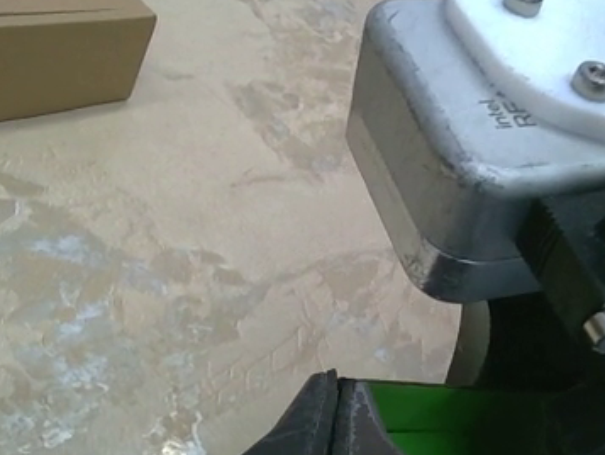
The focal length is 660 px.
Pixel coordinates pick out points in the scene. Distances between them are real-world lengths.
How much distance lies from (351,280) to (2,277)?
0.512ft

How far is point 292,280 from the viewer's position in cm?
31.6

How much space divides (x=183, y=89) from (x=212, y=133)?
1.32 inches

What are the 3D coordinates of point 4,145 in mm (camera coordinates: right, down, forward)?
(-125, -34, 298)

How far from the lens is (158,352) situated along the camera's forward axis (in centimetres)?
26.0

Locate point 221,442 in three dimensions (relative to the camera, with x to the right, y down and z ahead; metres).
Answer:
(-0.030, 0.080, 0.245)

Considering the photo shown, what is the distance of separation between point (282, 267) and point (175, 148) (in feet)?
0.269

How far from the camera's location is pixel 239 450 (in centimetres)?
24.6

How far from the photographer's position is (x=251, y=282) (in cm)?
30.4

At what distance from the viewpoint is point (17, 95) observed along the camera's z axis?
0.299 meters

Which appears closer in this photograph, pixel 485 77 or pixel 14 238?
pixel 485 77

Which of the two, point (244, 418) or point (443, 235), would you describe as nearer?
point (443, 235)

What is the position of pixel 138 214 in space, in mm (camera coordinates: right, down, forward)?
(-72, -5, 303)

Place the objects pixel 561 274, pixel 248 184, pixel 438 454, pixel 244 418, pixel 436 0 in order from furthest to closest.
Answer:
pixel 248 184, pixel 244 418, pixel 438 454, pixel 436 0, pixel 561 274

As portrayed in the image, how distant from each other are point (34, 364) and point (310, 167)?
0.192 m

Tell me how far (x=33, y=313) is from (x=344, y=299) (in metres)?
0.139

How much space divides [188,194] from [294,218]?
2.16 inches

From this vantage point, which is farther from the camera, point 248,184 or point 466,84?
point 248,184

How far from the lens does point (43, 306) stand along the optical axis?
0.254 meters

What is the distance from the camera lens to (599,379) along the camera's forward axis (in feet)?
0.366

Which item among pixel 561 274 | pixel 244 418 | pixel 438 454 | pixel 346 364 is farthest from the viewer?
pixel 346 364

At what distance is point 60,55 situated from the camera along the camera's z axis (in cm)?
29.6

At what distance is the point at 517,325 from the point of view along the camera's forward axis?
0.487 ft
